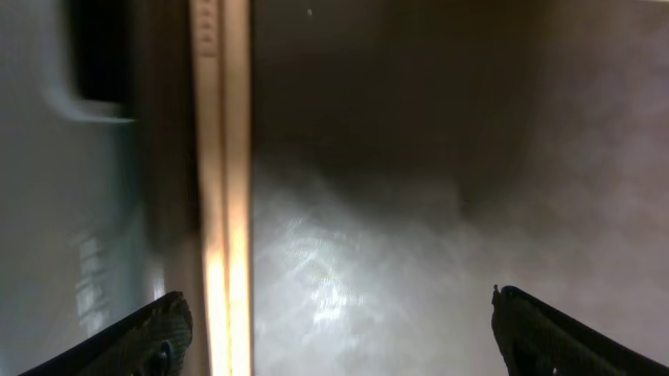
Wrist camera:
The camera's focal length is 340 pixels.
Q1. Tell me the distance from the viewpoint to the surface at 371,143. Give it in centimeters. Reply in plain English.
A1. The z-distance from the camera to the surface at 371,143 is 11.2 cm.

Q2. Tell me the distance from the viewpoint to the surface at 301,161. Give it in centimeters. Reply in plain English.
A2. The z-distance from the camera to the surface at 301,161 is 11.5 cm.

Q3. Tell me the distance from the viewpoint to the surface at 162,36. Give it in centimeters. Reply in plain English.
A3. The z-distance from the camera to the surface at 162,36 is 9.9 cm.

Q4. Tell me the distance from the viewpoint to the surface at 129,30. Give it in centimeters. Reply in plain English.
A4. The z-distance from the camera to the surface at 129,30 is 9.3 cm.

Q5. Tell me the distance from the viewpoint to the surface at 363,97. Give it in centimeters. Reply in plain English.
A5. The z-distance from the camera to the surface at 363,97 is 10.9 cm.

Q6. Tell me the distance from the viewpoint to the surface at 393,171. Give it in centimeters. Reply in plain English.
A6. The z-distance from the camera to the surface at 393,171 is 11.7 cm.

